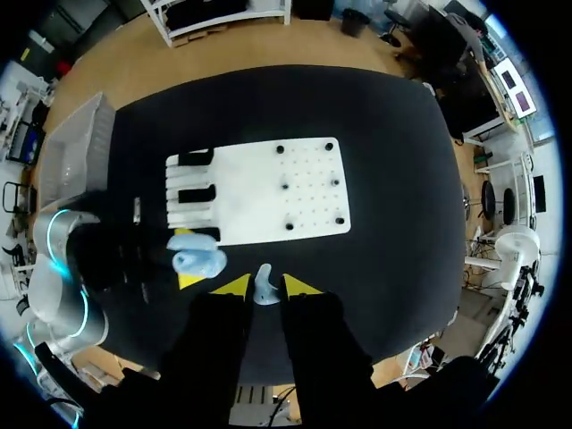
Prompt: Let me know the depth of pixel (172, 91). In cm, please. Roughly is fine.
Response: 30 cm

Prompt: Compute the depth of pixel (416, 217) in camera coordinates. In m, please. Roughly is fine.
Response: 0.29 m

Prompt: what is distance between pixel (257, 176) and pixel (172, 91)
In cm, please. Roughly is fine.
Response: 28 cm

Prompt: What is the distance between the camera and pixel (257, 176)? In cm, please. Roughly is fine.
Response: 29 cm

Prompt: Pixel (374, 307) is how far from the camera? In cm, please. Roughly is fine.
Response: 29 cm

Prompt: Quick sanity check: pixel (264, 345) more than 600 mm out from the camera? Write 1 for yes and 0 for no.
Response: 0

